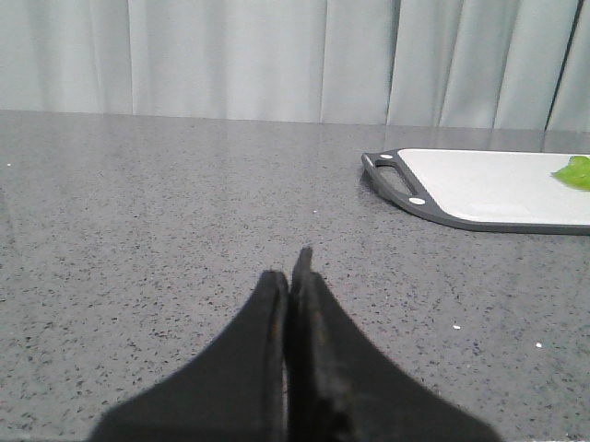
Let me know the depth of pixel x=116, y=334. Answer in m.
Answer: 0.246 metres
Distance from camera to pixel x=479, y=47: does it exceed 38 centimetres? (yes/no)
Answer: Yes
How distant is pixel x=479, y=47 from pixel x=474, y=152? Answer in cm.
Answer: 24.0 centimetres
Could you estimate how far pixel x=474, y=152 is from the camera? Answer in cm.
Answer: 60.1 centimetres
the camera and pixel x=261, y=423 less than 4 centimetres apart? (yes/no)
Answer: No
